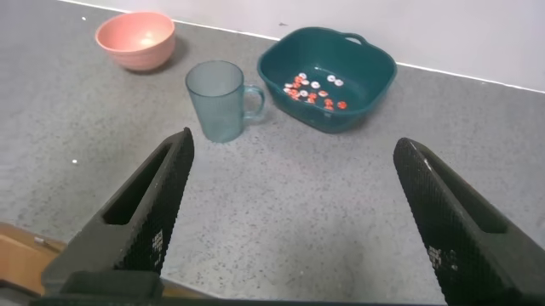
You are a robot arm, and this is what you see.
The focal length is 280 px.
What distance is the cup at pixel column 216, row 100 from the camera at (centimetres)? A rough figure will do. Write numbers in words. Thirty-eight centimetres.
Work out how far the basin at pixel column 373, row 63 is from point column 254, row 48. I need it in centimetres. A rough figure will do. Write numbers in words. Twenty-seven centimetres.
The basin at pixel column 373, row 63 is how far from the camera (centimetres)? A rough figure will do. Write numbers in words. Fifty-one centimetres.
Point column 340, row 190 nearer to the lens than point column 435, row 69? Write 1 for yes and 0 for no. 1
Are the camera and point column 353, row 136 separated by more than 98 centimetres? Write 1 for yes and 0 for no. 0
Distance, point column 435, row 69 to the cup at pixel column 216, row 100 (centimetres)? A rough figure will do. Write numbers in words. Fifty-one centimetres.
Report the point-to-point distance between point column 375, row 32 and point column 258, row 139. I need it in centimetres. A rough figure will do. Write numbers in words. Thirty-six centimetres.
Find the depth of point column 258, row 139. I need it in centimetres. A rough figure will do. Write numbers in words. Forty-seven centimetres.
